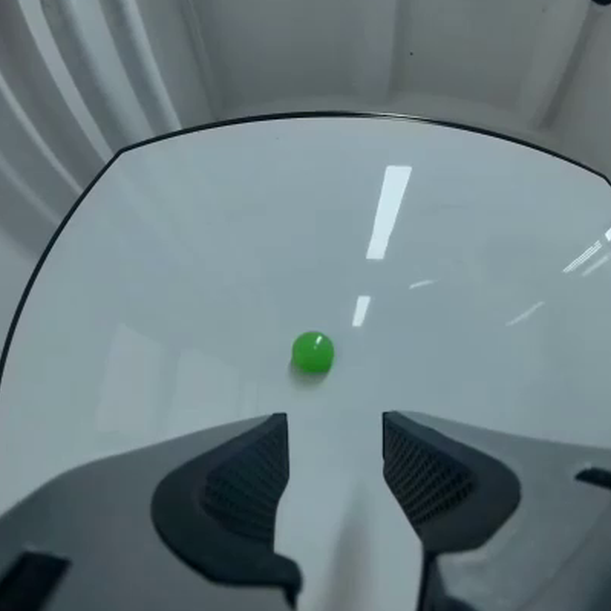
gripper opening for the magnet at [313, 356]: 2.9 centimeters
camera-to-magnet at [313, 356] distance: 16.4 centimeters
